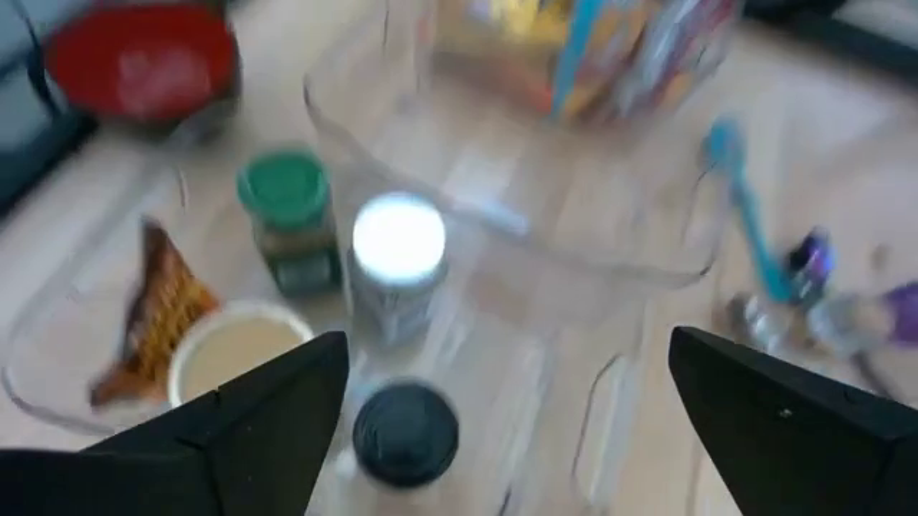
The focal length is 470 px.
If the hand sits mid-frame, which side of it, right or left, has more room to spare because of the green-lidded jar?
right
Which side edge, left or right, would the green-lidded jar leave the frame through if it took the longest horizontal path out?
right
